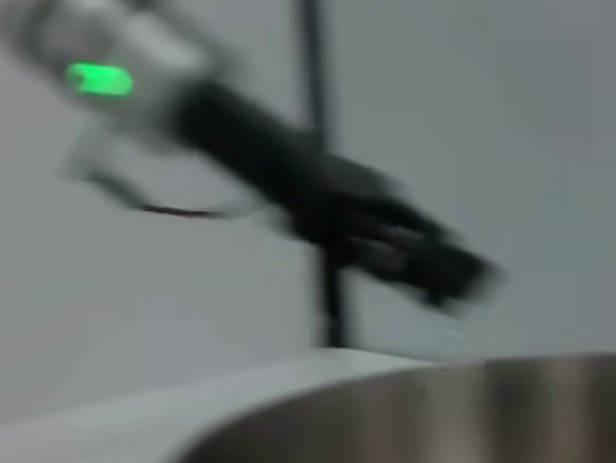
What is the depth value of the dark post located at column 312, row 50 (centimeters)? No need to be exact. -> 98cm
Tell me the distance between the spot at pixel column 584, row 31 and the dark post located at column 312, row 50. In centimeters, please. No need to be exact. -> 32cm
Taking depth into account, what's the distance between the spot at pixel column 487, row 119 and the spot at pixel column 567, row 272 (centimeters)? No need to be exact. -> 13cm
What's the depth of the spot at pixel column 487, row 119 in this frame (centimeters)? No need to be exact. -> 81cm
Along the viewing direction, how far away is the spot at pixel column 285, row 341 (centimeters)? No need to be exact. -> 100cm
